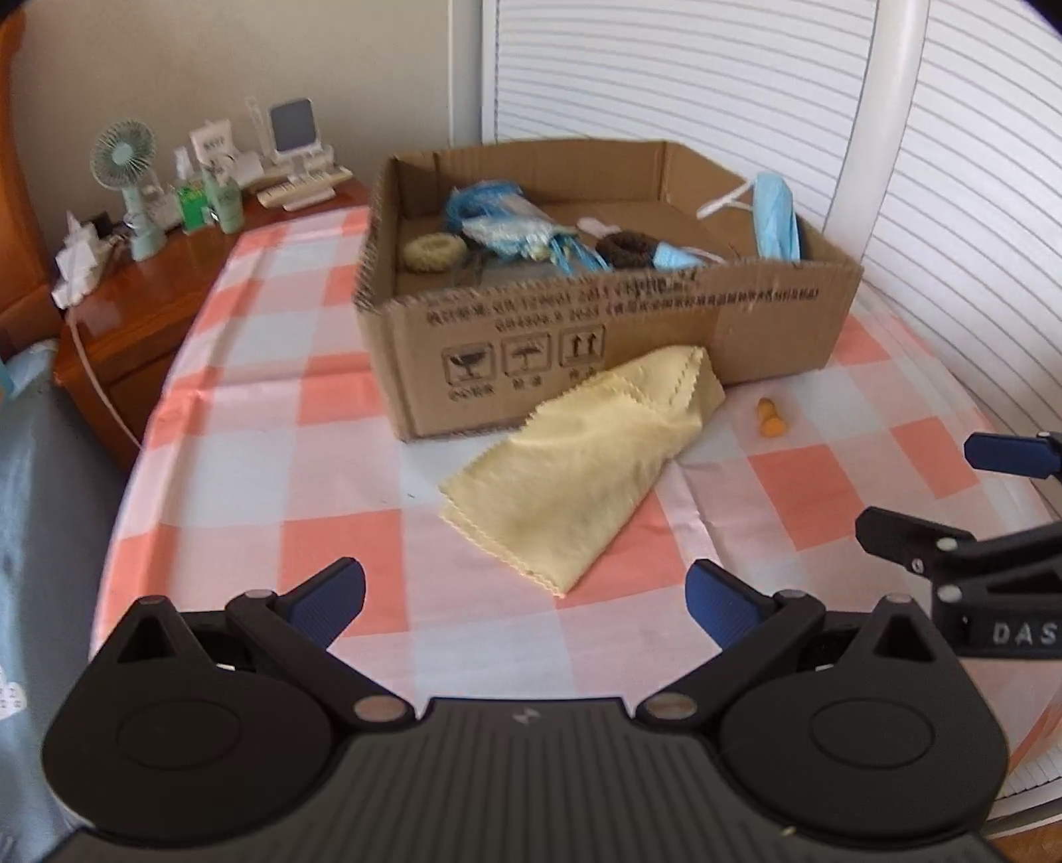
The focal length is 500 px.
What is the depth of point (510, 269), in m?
0.267
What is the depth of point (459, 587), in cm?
18.5
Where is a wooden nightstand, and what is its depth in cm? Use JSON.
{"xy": [134, 322], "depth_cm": 40.6}
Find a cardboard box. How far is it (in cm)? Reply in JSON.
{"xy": [458, 358], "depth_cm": 19.7}
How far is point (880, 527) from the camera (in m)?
0.144
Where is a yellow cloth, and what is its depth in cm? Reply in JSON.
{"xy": [543, 502], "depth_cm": 20.3}
